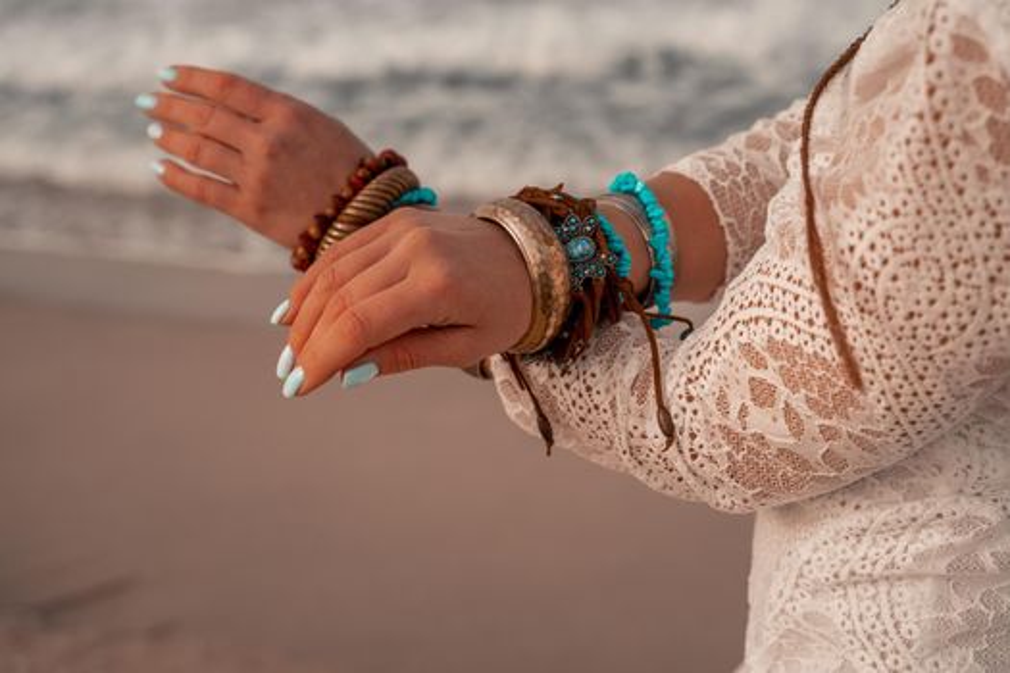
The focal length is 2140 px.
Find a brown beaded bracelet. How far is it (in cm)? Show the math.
Location: (339, 204)
Opposite edges: (291, 264), (387, 149)
Apparent size = √((387 - 291)² + (264 - 149)²) = 150 px
Physical size ≈ 7.0 cm
Distance from the camera = focal length × physical size / apparent size = 2140 × 7.0 / 150 = 99.9 cm
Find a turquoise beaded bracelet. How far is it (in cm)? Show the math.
Location: (653, 241)
Opposite edges: (633, 174), (670, 322)
Apparent size = √((670 - 633)² + (322 - 174)²) = 153 px
Physical size ≈ 7.1 cm
Distance from the camera = focal length × physical size / apparent size = 2140 × 7.1 / 153 = 99.3 cm
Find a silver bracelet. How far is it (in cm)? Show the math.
Location: (643, 227)
Opposite edges: (622, 195), (655, 302)
Apparent size = √((655 - 622)² + (302 - 195)²) = 112 px
Physical size ≈ 5.2 cm
Distance from the camera = focal length × physical size / apparent size = 2140 × 5.2 / 112 = 99.4 cm
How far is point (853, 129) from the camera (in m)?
0.780
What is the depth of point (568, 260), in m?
0.879
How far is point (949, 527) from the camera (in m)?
0.845
